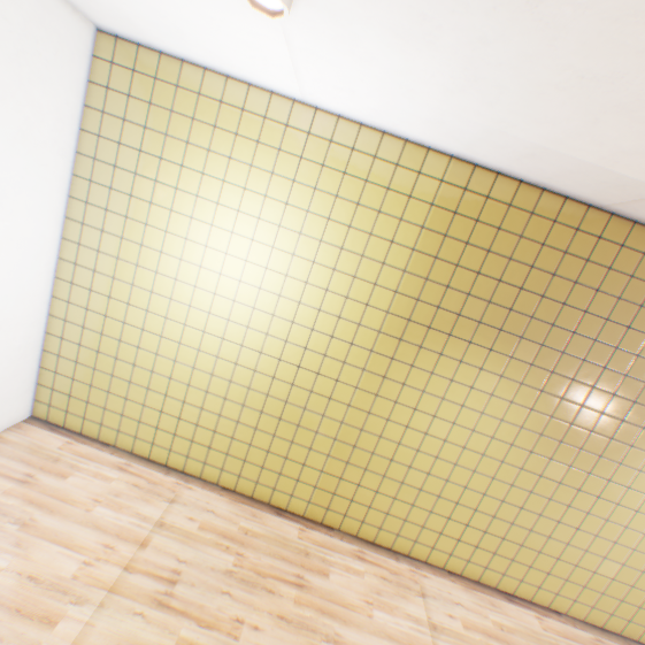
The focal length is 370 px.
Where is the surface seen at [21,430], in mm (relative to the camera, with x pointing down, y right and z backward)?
(1294, -3595, -4190)

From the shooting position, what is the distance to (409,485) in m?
4.37

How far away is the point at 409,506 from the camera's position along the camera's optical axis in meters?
4.42

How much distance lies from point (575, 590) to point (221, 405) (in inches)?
192

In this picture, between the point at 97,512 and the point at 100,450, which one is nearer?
the point at 97,512

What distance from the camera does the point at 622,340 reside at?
154 inches

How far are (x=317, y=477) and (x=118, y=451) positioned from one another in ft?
8.24

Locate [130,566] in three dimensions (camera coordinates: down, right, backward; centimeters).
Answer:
(220, -173, -315)

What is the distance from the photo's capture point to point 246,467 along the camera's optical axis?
4.45 metres

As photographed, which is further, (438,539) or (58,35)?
(438,539)

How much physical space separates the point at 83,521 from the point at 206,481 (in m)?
1.40

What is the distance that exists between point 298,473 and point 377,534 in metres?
1.27

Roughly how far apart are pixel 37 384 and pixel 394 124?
16.4 ft

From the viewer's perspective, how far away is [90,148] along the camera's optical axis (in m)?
3.86

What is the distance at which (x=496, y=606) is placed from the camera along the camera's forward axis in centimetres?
427

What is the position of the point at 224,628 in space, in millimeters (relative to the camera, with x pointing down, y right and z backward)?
(2576, -824, -2951)

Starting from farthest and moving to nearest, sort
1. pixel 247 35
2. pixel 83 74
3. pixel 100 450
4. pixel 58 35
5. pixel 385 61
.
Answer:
pixel 100 450 → pixel 83 74 → pixel 58 35 → pixel 247 35 → pixel 385 61

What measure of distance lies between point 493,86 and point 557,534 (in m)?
4.76

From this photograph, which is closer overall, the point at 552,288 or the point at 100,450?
the point at 552,288

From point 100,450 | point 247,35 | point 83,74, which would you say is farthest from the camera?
point 100,450

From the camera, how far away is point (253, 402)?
14.1 ft

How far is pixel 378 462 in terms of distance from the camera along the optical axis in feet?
14.2

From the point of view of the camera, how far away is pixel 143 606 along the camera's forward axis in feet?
9.44
